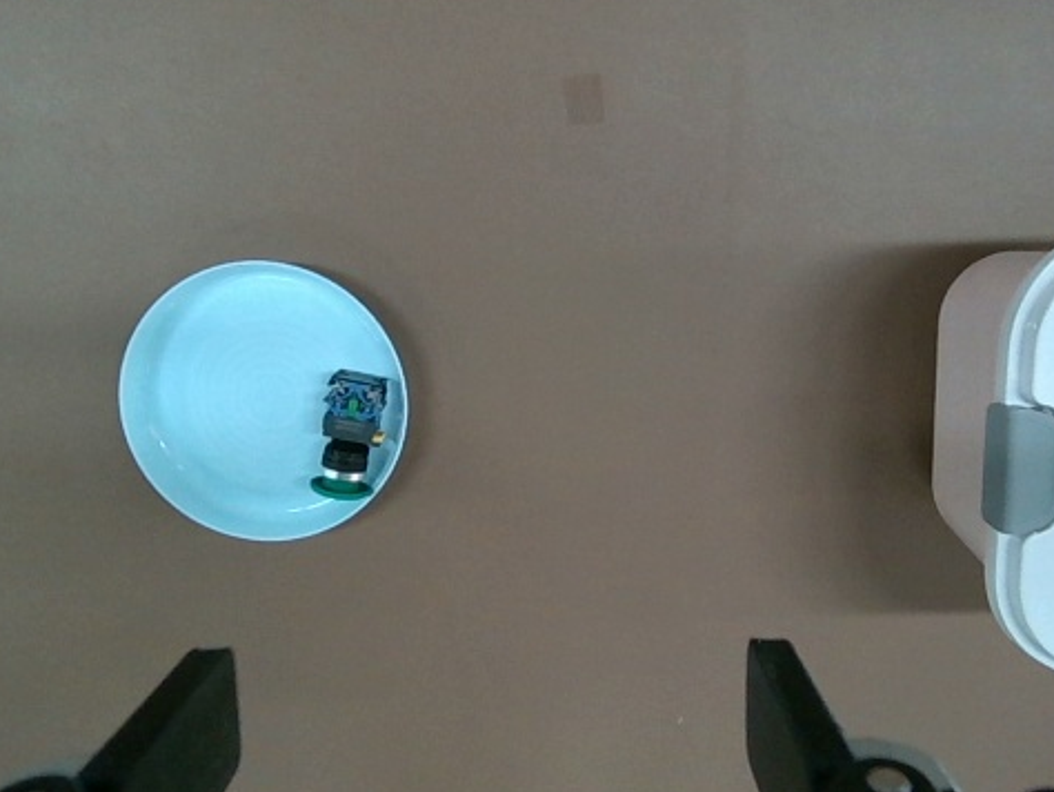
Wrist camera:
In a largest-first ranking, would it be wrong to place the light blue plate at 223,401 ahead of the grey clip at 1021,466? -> no
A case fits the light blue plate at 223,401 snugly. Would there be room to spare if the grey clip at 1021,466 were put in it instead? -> yes
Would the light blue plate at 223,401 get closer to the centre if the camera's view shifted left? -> yes
